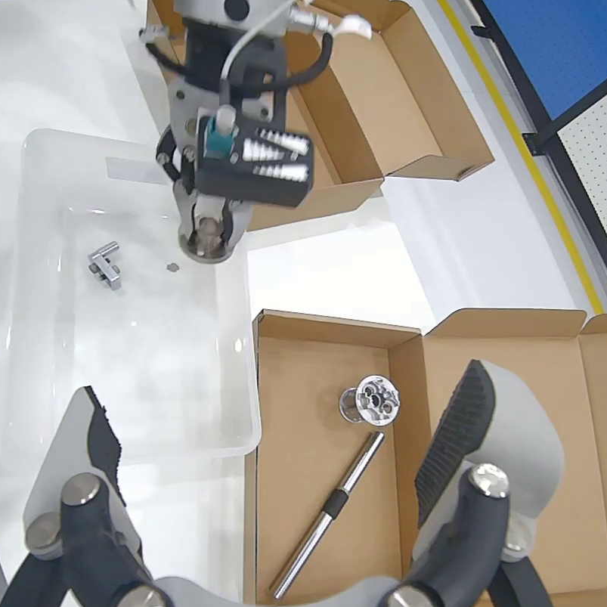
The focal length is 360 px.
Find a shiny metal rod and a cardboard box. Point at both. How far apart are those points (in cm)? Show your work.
Shiny metal rod: at (332, 506), depth ≈ 41.5 cm
Cardboard box: at (601, 556), depth ≈ 38.6 cm
Difference across the image ≈ 31.2 cm
Depth difference = 41.5 - 38.6 = 2.9 cm
Total distance = √(difference across the image² + depth difference²) = √(31.2² + 2.9²) = 31.3 cm
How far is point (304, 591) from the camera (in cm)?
39.1
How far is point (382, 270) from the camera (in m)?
0.533
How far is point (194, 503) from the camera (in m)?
0.377
